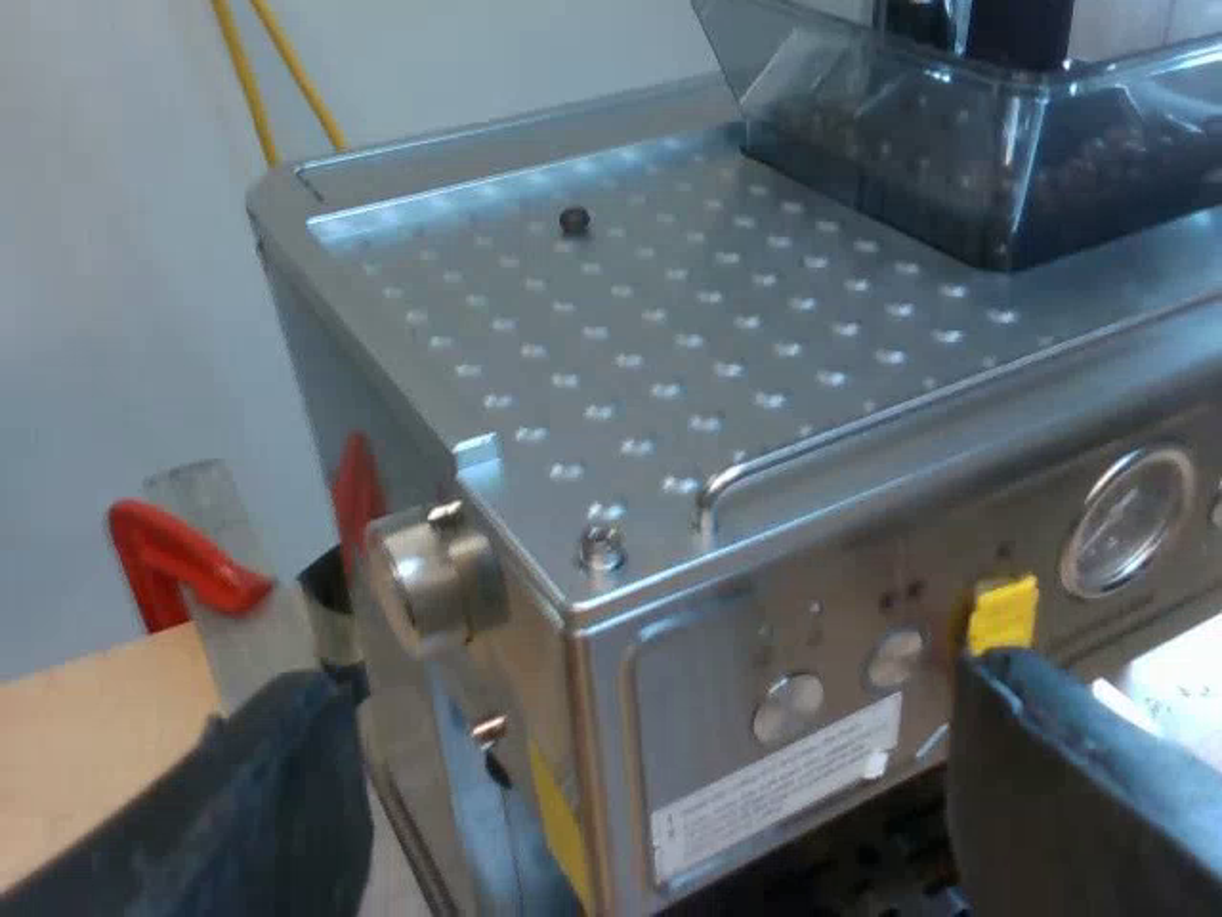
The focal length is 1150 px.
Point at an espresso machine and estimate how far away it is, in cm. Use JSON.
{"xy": [631, 344], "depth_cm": 29.3}
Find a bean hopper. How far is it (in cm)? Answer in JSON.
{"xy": [955, 134], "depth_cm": 31.1}
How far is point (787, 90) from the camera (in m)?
0.373
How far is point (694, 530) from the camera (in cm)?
22.6
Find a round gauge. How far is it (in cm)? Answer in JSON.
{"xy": [1127, 520], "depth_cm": 27.6}
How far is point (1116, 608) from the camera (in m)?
0.294
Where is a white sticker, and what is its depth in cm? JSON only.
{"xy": [774, 803], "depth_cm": 26.2}
